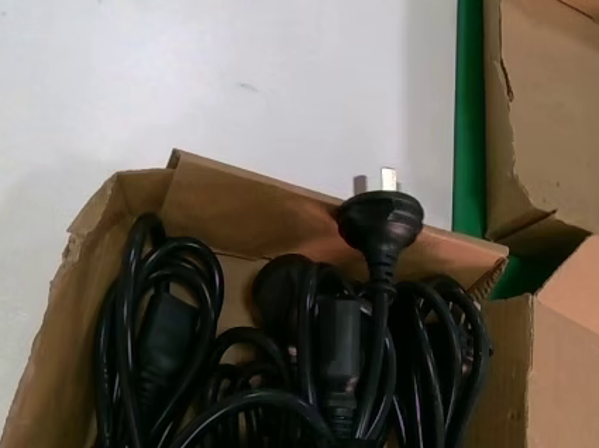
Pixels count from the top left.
[INFO] range to the box wall at x=257, y=212 (cm): 24.8
[INFO] camera range to pixel x=393, y=123 (cm): 35.2
[INFO] real distance pixel x=454, y=10 to the box wall at x=257, y=212 (cm): 26.0
[INFO] distance from pixel x=393, y=123 to pixel x=577, y=226 (cm): 12.4
[INFO] distance camera to pixel x=419, y=106 (cm): 36.5
[INFO] pixel x=588, y=157 distance from lens (cm): 41.1
